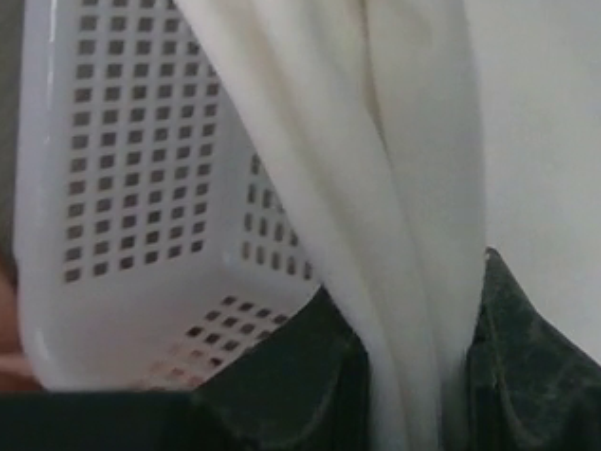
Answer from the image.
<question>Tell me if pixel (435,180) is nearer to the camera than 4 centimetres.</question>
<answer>no</answer>
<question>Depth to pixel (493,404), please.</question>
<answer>about 7.7 centimetres</answer>
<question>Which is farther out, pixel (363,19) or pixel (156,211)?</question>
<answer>pixel (156,211)</answer>
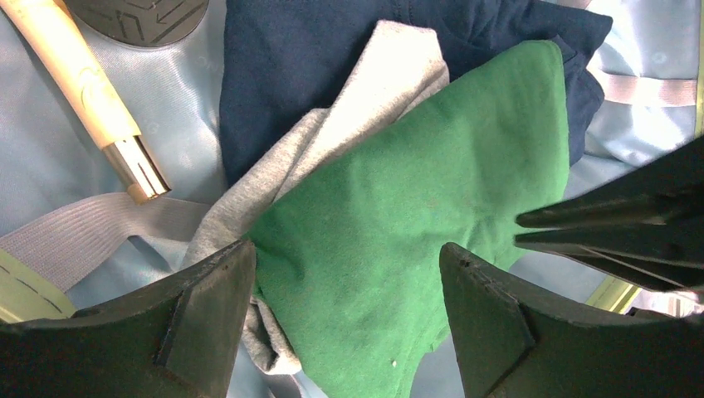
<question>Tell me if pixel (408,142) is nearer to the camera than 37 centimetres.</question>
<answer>yes</answer>
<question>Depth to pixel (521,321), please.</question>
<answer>about 7.6 centimetres</answer>
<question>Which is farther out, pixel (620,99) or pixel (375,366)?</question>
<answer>pixel (620,99)</answer>
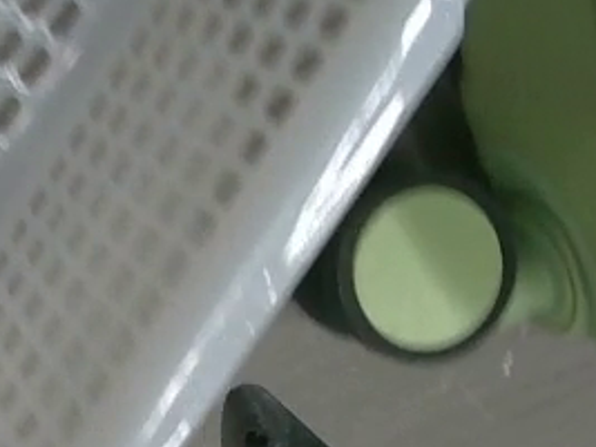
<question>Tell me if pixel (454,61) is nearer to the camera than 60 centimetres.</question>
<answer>yes</answer>
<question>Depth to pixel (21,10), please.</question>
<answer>about 26.5 centimetres</answer>
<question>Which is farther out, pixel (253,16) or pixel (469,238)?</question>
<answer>pixel (469,238)</answer>
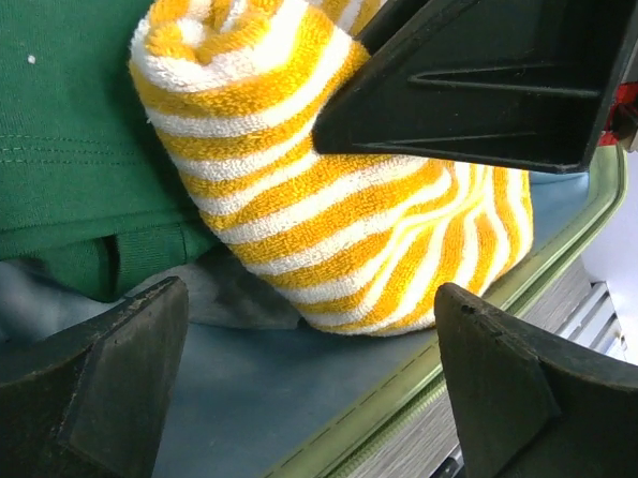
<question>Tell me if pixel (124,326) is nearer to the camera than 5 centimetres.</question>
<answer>no</answer>
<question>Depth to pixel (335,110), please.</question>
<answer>about 13.5 centimetres</answer>
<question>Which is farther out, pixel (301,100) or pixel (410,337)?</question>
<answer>pixel (410,337)</answer>
